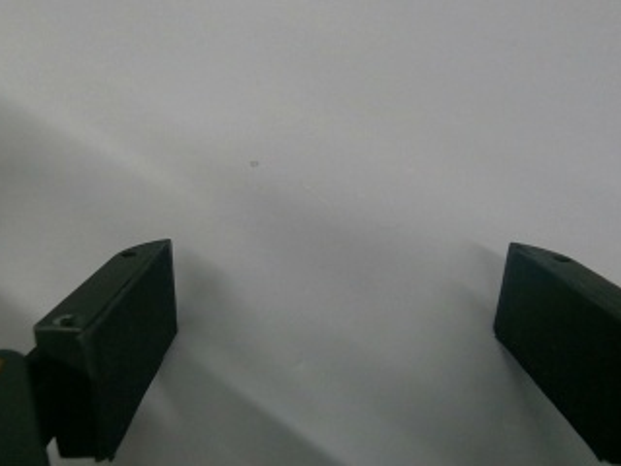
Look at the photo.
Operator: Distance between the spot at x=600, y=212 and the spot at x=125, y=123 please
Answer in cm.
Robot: Roughly 14.2 cm in a straight line.
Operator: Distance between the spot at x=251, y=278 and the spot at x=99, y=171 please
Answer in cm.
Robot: Roughly 5.8 cm in a straight line.
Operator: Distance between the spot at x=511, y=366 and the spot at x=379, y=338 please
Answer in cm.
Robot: Roughly 3.0 cm in a straight line.
